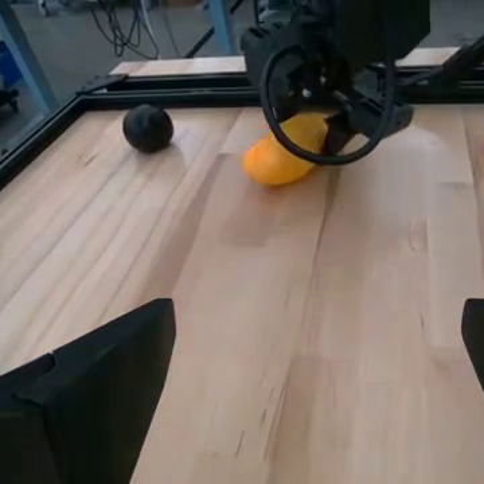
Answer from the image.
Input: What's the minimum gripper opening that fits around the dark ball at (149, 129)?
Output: 5.6 centimeters.
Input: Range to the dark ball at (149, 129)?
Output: 51.6 centimeters.
